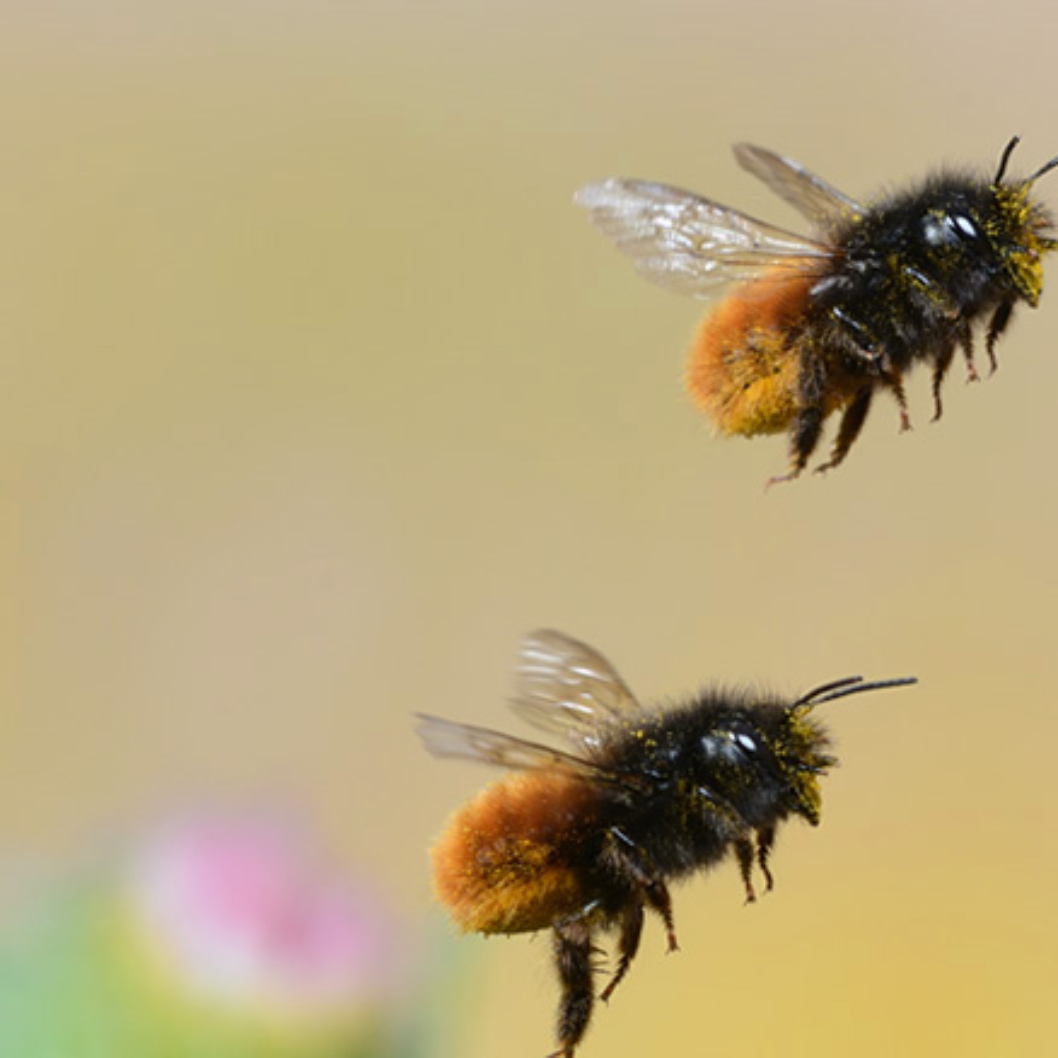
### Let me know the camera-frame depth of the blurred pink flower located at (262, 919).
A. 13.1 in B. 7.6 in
B.

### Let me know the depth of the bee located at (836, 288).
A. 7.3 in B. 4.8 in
B.

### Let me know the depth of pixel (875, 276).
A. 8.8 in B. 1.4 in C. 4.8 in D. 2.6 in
C.

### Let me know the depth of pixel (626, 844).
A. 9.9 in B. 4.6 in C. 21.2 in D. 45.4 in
B.

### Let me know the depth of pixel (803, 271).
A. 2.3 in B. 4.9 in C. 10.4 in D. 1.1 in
B.

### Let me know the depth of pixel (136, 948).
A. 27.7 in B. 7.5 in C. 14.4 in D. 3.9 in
B.

